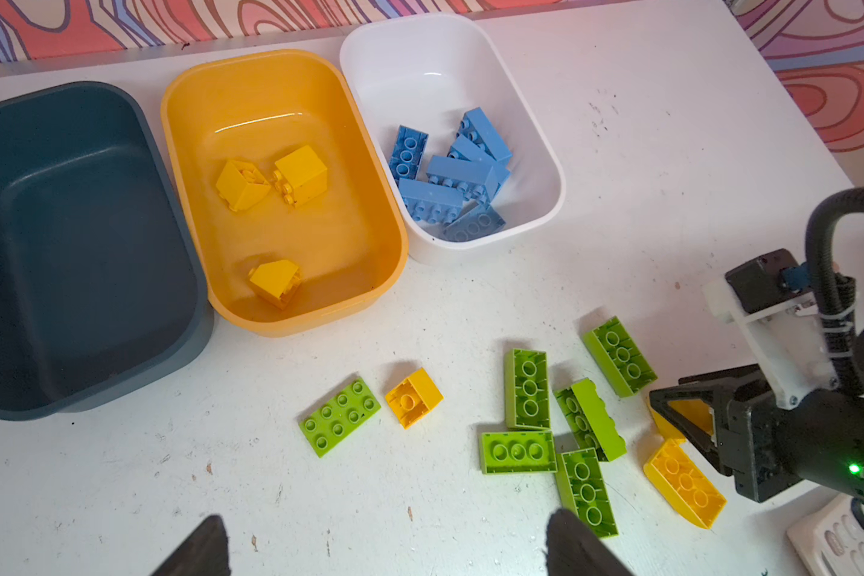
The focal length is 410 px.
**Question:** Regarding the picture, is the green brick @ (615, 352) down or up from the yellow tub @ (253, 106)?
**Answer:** down

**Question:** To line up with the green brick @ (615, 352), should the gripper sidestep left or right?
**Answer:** right

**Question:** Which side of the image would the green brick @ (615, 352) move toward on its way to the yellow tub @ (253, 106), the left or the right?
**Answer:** left

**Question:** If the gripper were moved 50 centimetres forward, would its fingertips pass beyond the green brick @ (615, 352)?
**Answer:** Yes.

